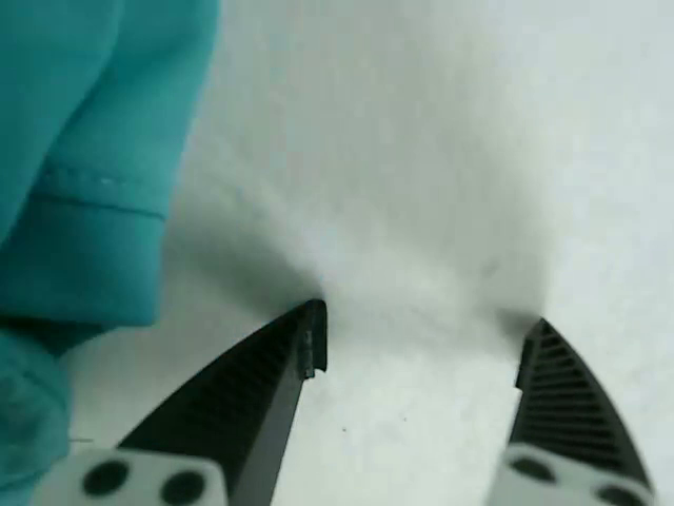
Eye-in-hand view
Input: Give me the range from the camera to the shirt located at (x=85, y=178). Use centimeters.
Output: The camera is 9.1 cm from the shirt located at (x=85, y=178).
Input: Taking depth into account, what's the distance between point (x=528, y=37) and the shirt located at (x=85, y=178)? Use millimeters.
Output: They're about 92 mm apart.
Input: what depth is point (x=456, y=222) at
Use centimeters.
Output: About 11.3 cm.
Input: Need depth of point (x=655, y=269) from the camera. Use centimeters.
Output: Close to 11.7 cm.
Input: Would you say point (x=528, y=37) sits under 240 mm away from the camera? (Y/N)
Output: Y
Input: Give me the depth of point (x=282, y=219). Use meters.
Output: Depth: 0.114 m.
